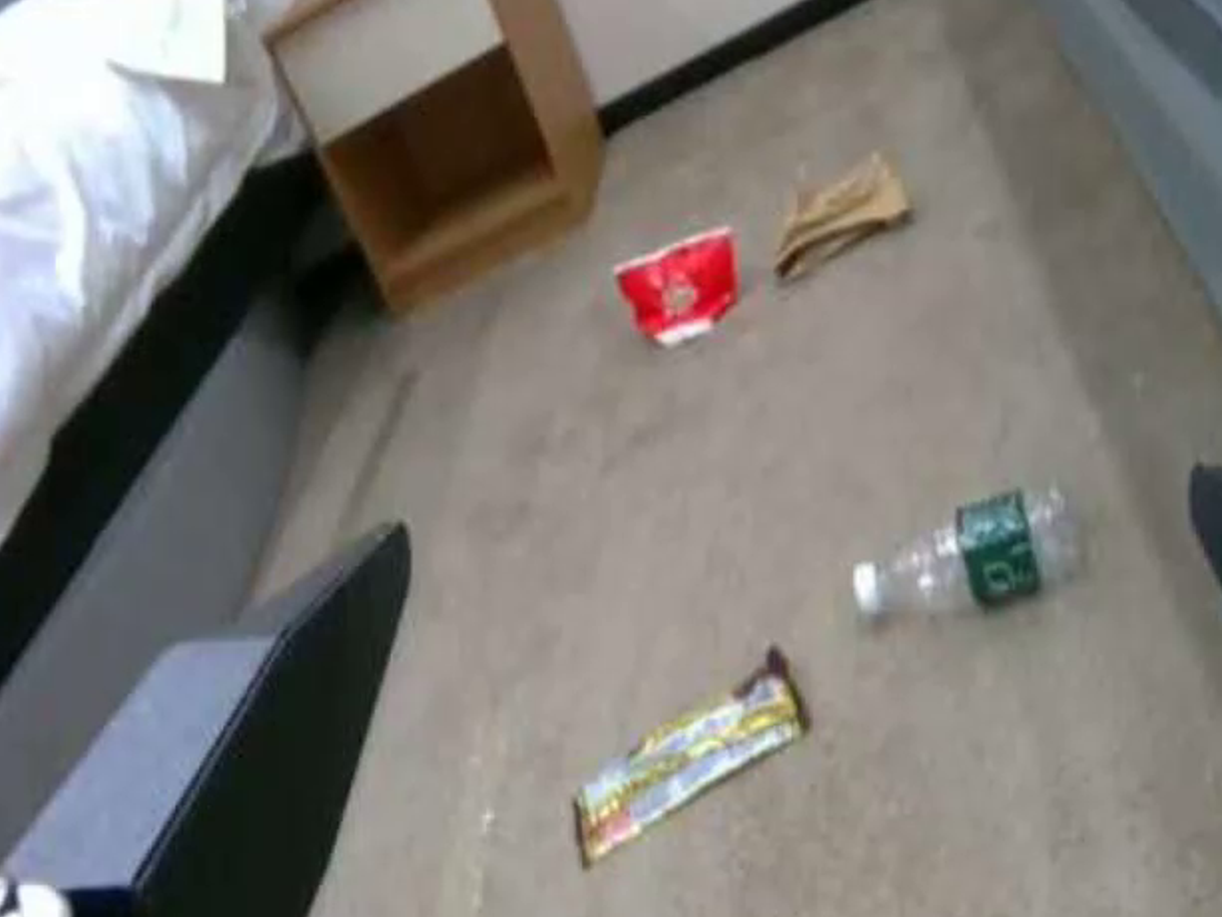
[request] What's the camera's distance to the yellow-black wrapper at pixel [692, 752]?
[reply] Approximately 82.2 centimetres
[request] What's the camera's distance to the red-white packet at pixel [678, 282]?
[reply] Approximately 130.5 centimetres
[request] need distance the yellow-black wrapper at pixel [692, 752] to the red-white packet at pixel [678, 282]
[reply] Approximately 59.4 centimetres
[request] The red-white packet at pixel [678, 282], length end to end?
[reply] Approximately 15.2 centimetres
